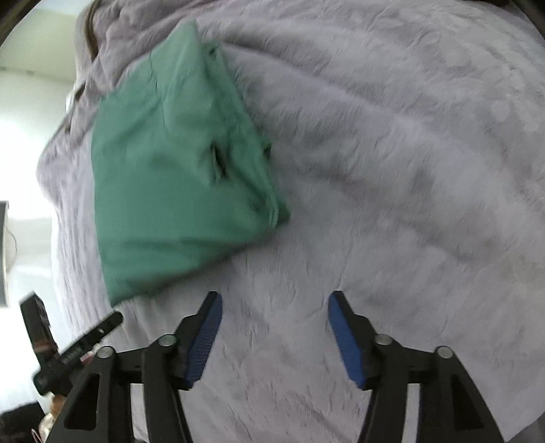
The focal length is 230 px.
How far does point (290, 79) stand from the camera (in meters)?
0.159

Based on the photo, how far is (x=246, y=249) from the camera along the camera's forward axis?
0.160m

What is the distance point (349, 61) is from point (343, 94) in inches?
1.51

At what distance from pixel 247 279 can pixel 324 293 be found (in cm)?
5.7

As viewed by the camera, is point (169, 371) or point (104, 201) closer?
point (169, 371)

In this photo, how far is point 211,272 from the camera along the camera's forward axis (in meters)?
0.177

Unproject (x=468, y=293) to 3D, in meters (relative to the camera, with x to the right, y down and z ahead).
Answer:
(0.120, 0.041, 0.095)

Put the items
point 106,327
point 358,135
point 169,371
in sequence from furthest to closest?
point 106,327, point 358,135, point 169,371

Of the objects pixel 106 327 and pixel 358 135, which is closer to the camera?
pixel 358 135

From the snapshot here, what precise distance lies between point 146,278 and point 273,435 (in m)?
0.176

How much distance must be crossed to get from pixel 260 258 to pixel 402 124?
135mm

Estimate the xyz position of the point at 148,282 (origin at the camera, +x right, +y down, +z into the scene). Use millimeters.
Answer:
(-110, 52, 176)

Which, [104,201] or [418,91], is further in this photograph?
[104,201]

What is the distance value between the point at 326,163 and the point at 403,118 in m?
0.066

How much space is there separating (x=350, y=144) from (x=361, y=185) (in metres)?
0.030

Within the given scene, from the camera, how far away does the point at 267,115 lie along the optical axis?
16.0cm

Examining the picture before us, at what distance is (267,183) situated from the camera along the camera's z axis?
0.479 ft

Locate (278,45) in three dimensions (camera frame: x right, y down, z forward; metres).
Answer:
(0.005, -0.171, 0.171)

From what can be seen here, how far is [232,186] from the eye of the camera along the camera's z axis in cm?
15.3

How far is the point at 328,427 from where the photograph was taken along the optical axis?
108mm

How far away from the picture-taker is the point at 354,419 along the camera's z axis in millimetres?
101

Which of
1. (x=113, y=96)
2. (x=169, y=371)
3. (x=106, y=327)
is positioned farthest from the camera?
(x=113, y=96)

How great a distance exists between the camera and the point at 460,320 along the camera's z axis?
0.308 ft
